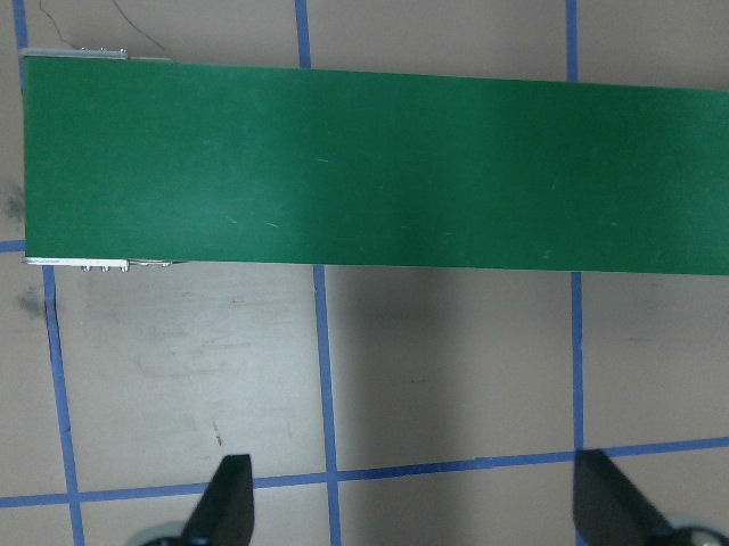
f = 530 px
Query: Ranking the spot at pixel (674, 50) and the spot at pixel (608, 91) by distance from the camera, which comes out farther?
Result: The spot at pixel (674, 50)
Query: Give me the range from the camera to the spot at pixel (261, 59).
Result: Roughly 46.7 cm
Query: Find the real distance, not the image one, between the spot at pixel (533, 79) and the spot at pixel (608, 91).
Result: Roughly 8.1 cm
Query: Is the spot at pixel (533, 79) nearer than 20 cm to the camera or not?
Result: No
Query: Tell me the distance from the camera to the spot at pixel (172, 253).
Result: Roughly 40.3 cm
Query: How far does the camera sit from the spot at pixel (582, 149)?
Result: Roughly 42.2 cm
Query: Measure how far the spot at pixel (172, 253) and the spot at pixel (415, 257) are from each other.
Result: Roughly 18.7 cm
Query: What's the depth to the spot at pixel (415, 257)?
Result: Roughly 41.6 cm
